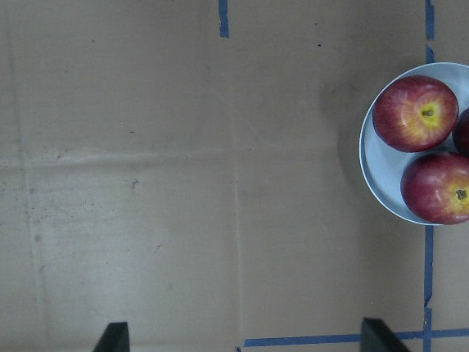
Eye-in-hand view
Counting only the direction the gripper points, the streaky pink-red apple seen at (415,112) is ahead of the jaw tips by 22.6 centimeters.
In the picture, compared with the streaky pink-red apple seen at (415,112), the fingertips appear lower.
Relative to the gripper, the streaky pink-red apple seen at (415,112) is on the right.
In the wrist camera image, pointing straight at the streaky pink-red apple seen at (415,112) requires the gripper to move up.
